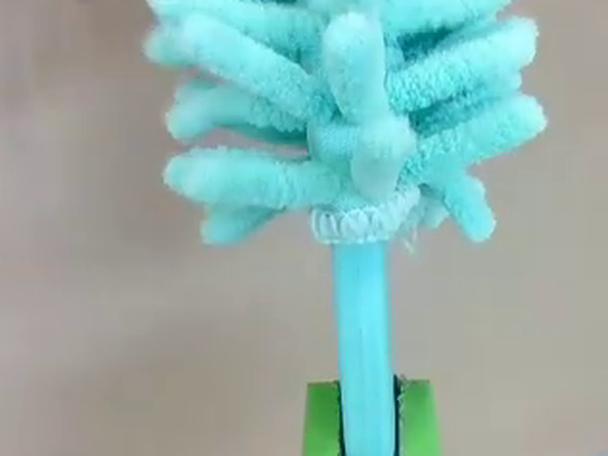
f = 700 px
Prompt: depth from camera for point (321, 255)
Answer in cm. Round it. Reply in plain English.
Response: Maybe 41 centimetres.

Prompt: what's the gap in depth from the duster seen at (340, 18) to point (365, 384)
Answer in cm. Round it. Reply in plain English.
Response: I'd say 2 centimetres.

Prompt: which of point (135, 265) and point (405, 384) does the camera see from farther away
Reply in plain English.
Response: Point (135, 265) is the farther one.

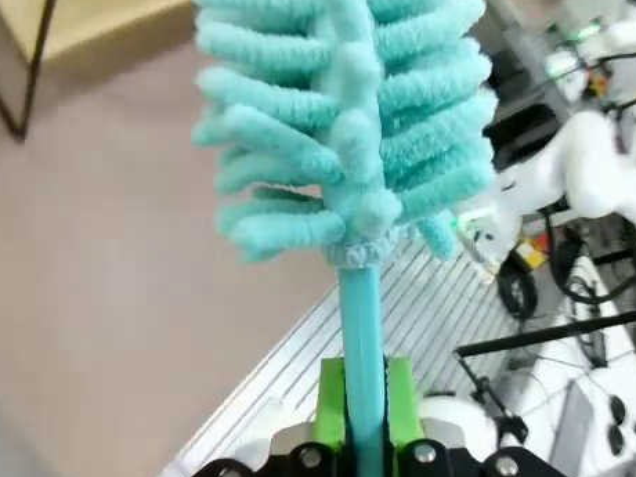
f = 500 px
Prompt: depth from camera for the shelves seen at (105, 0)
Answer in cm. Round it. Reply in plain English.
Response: Maybe 45 centimetres.

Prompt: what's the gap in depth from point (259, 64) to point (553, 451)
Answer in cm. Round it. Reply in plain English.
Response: I'd say 88 centimetres.

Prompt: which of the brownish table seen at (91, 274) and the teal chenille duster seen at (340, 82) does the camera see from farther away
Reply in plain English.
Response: The brownish table is the farther one.

